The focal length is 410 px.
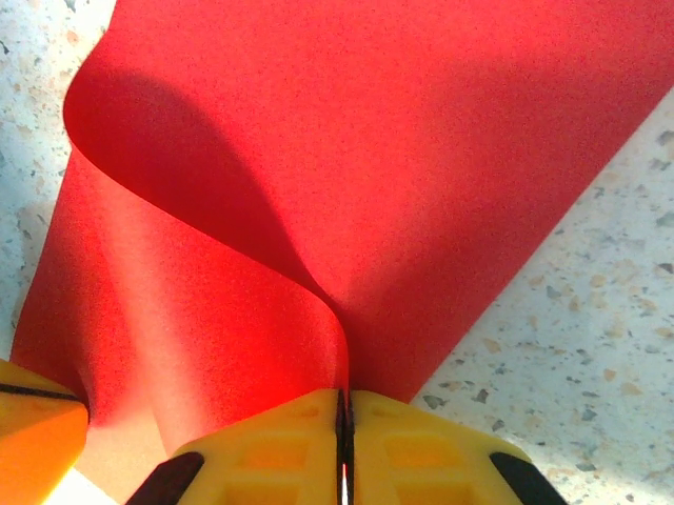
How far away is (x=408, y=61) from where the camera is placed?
71 mm

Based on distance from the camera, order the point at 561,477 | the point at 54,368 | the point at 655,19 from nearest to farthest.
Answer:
the point at 655,19 < the point at 561,477 < the point at 54,368

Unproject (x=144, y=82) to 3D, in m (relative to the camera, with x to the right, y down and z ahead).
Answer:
(-0.041, -0.037, 0.087)

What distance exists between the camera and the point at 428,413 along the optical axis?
75mm

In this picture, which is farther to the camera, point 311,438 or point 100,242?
point 100,242

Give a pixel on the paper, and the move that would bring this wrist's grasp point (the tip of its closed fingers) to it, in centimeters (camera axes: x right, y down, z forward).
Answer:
(317, 158), offset (-0.5, -5.4, -1.3)

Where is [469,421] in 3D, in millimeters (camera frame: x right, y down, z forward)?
(28, 35, 86)

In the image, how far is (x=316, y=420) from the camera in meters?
0.07

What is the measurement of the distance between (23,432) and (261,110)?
0.283 feet

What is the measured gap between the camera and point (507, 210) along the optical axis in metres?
0.07

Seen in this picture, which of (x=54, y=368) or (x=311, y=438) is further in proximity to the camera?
(x=54, y=368)

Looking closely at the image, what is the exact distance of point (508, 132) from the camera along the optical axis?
0.07 metres

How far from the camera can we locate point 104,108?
91 mm

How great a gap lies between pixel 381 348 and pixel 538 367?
0.03 meters

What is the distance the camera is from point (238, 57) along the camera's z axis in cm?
7.9

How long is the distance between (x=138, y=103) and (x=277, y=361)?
0.06 metres

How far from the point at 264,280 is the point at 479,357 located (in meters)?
0.05

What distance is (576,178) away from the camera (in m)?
0.07
